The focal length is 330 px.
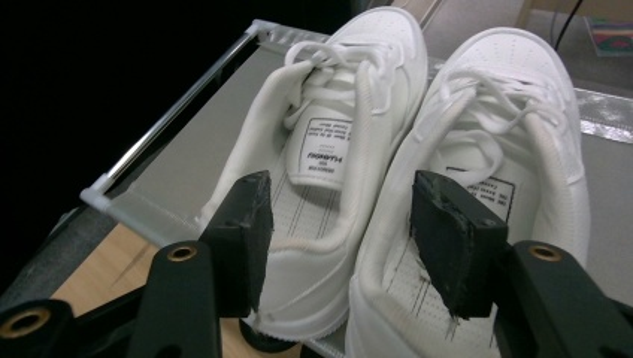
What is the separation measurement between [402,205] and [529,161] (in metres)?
0.077

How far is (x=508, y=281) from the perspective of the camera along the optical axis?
0.068 metres

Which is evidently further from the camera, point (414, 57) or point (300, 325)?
point (414, 57)

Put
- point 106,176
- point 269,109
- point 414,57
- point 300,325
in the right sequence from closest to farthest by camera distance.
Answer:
point 300,325 → point 269,109 → point 414,57 → point 106,176

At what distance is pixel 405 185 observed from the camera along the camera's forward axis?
0.143 m

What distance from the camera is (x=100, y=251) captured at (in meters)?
0.480

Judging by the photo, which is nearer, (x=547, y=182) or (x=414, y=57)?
(x=547, y=182)

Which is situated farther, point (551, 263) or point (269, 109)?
point (269, 109)

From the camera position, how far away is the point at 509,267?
0.067 metres

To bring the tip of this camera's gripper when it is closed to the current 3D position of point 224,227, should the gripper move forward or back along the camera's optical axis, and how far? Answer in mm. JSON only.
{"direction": "back", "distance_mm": 42}

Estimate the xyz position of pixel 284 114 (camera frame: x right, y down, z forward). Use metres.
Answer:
(-0.021, -0.043, 0.217)

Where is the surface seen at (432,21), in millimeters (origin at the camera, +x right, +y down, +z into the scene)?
(619, -835, 1715)

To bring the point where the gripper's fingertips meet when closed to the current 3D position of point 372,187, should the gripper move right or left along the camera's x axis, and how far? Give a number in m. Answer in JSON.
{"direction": "right", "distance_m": 0.019}

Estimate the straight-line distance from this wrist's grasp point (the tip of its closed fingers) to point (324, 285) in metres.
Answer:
0.053

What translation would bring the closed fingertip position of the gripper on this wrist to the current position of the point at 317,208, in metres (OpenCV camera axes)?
(-0.008, 0.012, 0.093)

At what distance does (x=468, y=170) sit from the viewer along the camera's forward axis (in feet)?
0.568

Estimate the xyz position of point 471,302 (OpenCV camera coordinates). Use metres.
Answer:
(0.035, 0.028, 0.074)

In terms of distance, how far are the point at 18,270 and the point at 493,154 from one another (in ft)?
5.336

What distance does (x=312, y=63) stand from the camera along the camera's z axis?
19.9cm

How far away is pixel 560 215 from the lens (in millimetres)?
121

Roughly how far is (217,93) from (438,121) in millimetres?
251

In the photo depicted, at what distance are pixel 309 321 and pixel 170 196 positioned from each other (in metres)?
0.174

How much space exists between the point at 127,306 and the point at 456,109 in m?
0.152

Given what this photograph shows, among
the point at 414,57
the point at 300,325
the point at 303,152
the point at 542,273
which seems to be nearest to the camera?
the point at 542,273

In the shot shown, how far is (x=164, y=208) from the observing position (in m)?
0.267

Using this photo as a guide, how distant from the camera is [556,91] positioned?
0.187m

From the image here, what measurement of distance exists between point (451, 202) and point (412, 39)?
203 mm
